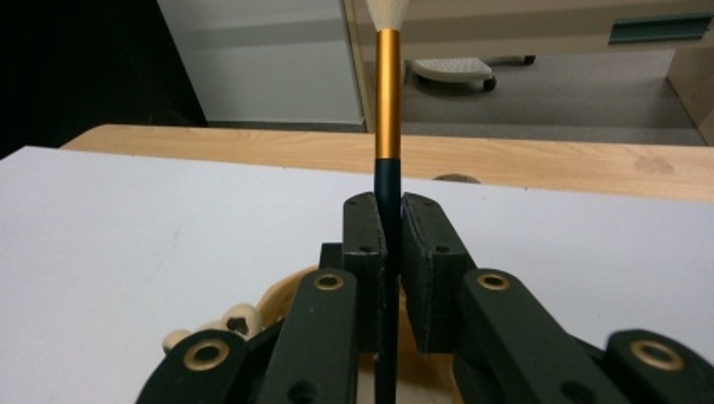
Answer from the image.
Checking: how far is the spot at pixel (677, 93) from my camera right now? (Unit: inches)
roughly 55.1 in
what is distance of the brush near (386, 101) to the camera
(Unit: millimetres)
roughly 98 mm
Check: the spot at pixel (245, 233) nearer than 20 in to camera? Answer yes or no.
yes
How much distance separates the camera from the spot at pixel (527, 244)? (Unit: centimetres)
roughly 22.1 cm
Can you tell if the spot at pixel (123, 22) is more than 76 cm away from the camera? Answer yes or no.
yes
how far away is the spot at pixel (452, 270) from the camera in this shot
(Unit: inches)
roughly 3.0 in
